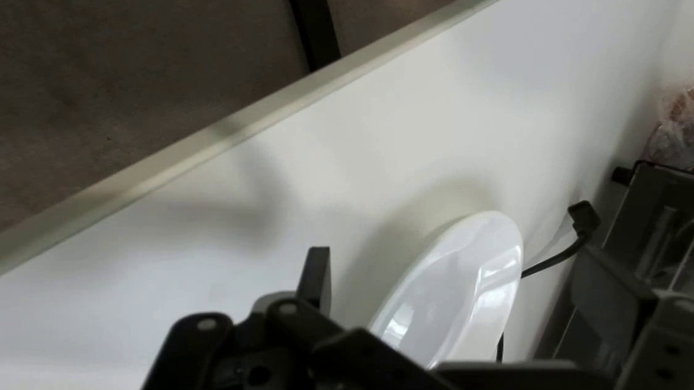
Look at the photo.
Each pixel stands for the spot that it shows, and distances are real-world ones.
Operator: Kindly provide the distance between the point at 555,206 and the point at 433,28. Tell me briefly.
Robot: approx 22 centimeters
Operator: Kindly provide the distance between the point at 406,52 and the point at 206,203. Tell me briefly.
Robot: approx 10 centimeters
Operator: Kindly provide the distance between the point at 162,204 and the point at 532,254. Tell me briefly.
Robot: approx 30 centimeters
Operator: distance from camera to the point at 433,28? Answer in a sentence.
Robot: The camera is 19 centimeters from the point at 433,28.
